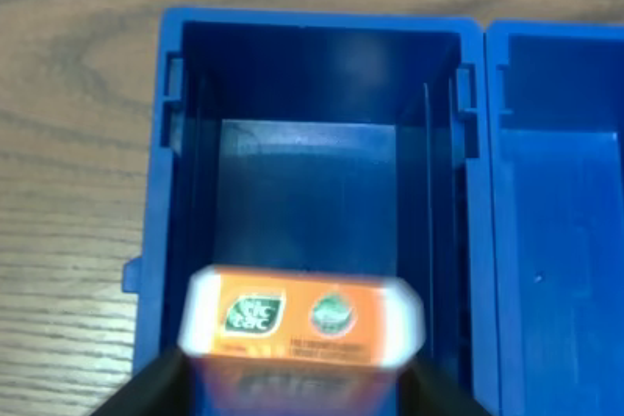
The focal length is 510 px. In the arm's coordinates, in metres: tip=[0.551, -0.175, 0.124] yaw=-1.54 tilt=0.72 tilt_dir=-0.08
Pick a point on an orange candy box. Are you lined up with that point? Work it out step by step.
Orange candy box: pixel (304, 318)
Going straight down, the gripper lands at: (285, 378)
Gap right in the picture ≈ 0.002 m
Gap up in the picture ≈ 0.011 m
Picture right, in the arm's axes = (cos(yaw), sin(yaw)) = (cos(-1.54), sin(-1.54)) = (0.031, -1.000)
Picture up, in the arm's axes = (-sin(yaw), cos(yaw)) = (1.000, 0.031)
Move = gap right × picture right + gap up × picture up = 0.002 × (0.031, -1.000) + 0.011 × (1.000, 0.031) = (0.011, -0.002) m
New position = tip + move = (0.551, -0.175) + (0.011, -0.002) = (0.562, -0.177) m
Distance to move = √(0.011² + (-0.002)²) = 0.011 m
Lined up (within 0.02 m)? 0.011 < 0.02, so yes
